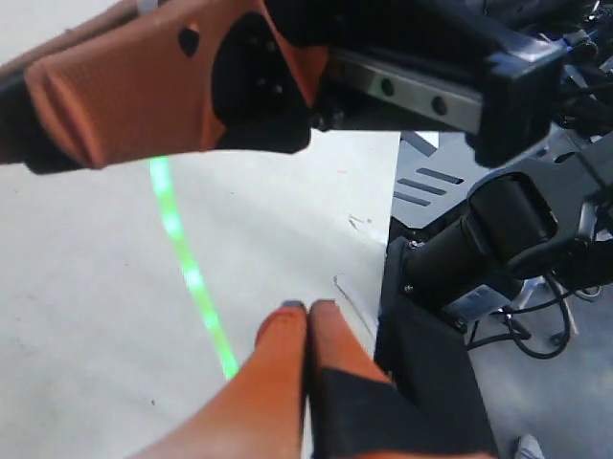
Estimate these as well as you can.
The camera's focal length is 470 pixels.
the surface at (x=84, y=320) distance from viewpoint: 31.0 centimeters
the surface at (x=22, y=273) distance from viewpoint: 30.8 centimeters
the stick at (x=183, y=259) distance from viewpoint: 38.0 centimeters
